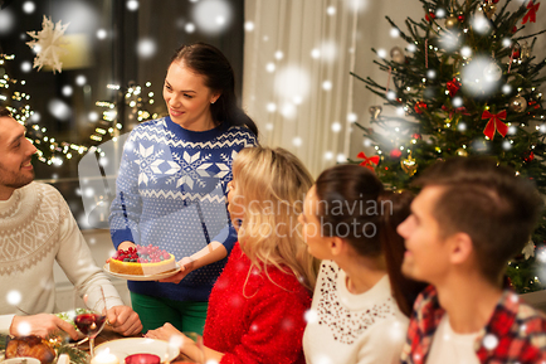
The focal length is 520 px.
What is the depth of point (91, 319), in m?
1.350
